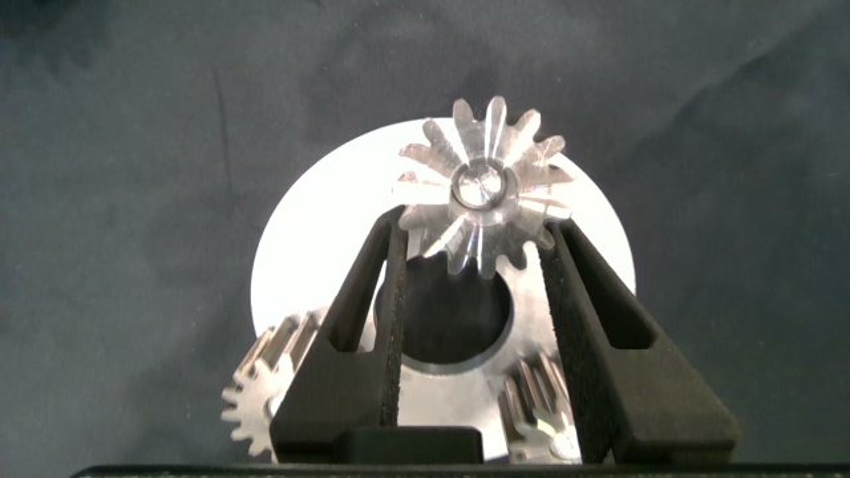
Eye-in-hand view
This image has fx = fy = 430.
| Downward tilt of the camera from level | 72° |
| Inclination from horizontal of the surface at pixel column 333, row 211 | 1° |
